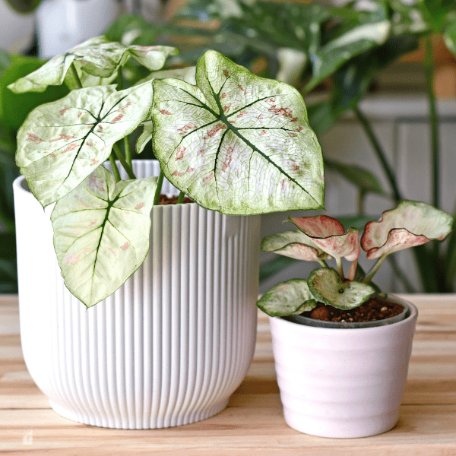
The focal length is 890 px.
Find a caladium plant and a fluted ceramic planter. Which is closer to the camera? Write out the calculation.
Caladium plant: pixel (189, 146), depth ≈ 46.5 cm
Fluted ceramic planter: pixel (144, 320), depth ≈ 51.4 cm
Compare the depths: 46.5 < 51.4
Answer: caladium plant
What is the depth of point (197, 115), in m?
0.477
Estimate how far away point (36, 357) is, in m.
0.541
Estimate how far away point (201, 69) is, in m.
0.492
